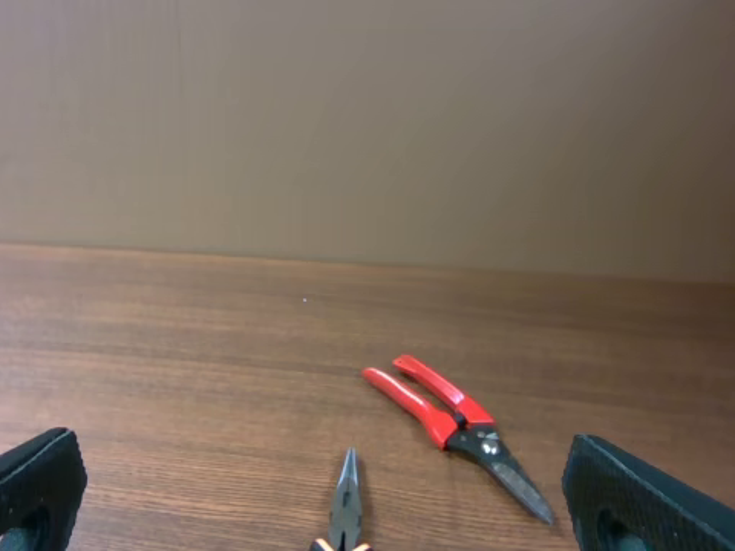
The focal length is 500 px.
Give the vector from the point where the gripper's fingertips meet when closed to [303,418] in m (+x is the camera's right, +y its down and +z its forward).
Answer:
(-0.040, 0.074, 0.280)

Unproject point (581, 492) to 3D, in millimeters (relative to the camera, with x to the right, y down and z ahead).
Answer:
(38, 39, 93)

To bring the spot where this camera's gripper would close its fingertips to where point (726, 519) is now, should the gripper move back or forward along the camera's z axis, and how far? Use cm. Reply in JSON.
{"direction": "back", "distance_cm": 2.8}

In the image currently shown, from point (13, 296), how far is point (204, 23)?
361 mm

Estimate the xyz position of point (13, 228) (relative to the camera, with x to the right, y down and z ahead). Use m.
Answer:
(-0.476, -0.063, 0.623)

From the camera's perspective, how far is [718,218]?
2.055 feet

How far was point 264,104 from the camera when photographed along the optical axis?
1.837ft

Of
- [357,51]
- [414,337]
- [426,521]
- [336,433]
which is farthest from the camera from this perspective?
[357,51]

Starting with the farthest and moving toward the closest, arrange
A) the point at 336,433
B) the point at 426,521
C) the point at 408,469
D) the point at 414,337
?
the point at 414,337
the point at 336,433
the point at 408,469
the point at 426,521

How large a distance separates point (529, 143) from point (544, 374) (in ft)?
0.899

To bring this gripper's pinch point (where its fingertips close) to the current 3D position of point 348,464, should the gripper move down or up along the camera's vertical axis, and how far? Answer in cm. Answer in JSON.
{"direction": "down", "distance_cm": 8.9}

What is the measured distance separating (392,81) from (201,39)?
8.51 inches

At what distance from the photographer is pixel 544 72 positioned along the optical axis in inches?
21.72

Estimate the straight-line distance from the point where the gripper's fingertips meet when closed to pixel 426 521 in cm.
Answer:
24.3

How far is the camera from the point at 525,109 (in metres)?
0.568

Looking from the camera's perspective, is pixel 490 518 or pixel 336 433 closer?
pixel 490 518

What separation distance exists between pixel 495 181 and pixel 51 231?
1.888 ft

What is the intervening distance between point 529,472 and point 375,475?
0.105 m

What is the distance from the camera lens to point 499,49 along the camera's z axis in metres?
0.541

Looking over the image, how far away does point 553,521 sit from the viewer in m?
0.309

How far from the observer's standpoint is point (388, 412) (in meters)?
0.389

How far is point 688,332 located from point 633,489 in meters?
0.547

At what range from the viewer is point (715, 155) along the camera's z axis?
0.595 metres

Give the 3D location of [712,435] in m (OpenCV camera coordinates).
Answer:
(0.261, 0.122, 0.399)

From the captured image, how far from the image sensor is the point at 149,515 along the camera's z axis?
0.287 m

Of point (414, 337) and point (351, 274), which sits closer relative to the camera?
point (414, 337)

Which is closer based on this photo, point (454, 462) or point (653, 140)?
point (454, 462)
